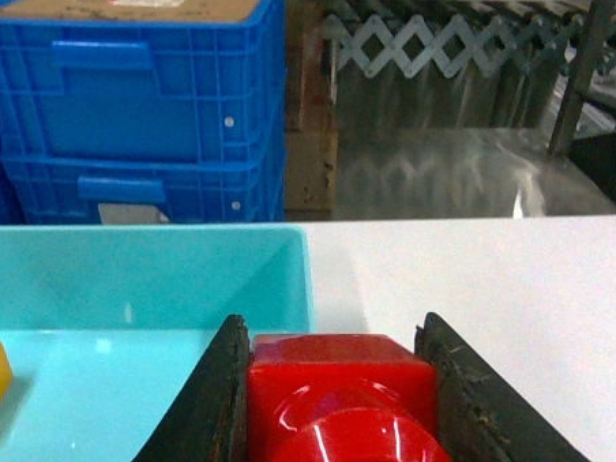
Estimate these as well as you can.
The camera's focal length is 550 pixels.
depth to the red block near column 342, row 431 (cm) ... 7.1
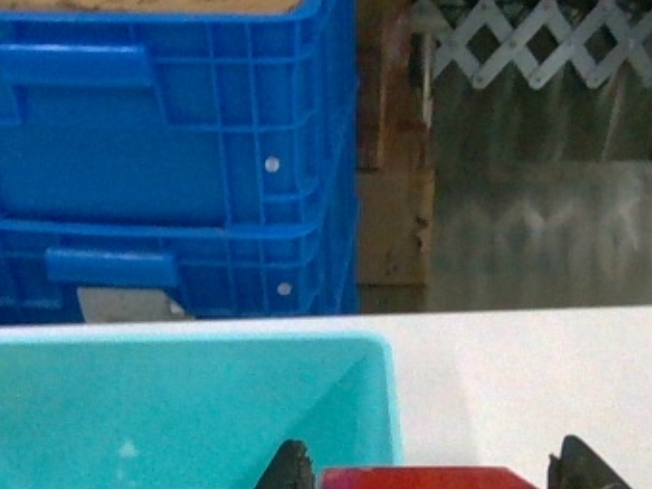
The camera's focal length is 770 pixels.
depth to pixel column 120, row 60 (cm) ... 53.7
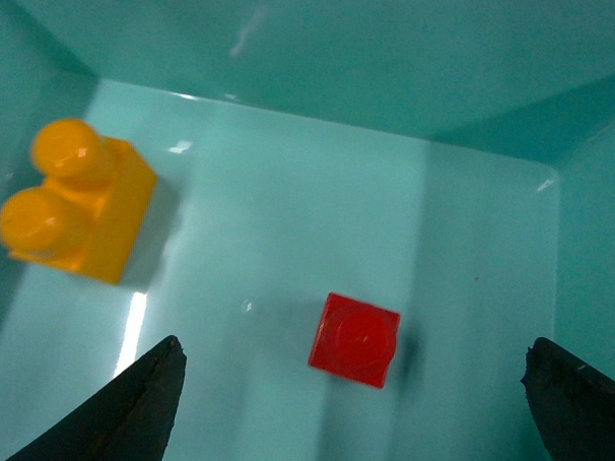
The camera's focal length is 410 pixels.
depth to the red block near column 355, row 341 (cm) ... 14.0
